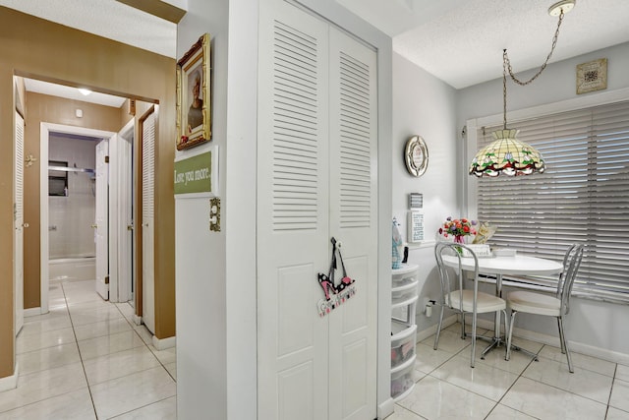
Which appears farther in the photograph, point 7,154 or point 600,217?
point 600,217

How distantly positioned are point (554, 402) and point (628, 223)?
5.52 feet

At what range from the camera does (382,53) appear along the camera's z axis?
78.2 inches

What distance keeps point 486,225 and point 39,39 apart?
413 cm

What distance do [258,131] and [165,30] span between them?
5.88 ft

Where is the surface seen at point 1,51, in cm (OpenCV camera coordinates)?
(-215, -109, 218)

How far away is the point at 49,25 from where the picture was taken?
2.33m

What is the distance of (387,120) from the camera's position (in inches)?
79.4

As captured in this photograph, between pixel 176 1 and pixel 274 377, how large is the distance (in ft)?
5.98

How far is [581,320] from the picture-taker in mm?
2896

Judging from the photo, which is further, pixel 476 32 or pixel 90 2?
pixel 476 32

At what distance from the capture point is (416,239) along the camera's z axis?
3.08 m

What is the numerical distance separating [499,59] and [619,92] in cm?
100

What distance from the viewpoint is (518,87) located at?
332 centimetres

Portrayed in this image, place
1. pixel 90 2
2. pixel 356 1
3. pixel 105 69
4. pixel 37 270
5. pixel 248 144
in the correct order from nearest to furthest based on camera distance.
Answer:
1. pixel 248 144
2. pixel 356 1
3. pixel 90 2
4. pixel 105 69
5. pixel 37 270

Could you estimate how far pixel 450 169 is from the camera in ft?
12.1

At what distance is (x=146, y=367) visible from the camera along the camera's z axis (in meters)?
2.60

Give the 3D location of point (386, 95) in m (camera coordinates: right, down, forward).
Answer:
(0.46, -0.72, 2.01)

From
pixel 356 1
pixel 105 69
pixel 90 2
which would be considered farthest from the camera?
pixel 105 69

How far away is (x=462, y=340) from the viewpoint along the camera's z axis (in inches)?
125

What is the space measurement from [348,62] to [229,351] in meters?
1.55

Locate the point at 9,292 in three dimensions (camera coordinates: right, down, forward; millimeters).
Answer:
(-2203, 596, 2287)

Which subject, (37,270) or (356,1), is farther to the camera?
(37,270)
